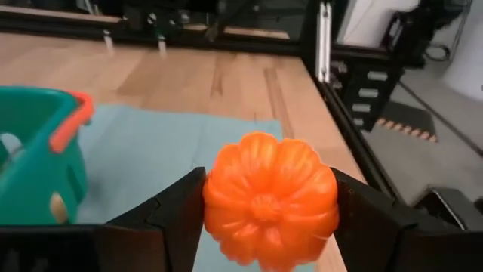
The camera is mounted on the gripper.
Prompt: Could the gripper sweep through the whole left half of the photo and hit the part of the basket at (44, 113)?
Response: Yes

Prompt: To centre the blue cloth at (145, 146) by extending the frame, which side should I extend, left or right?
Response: Left

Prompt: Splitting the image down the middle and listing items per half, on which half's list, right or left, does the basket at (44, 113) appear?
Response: Left

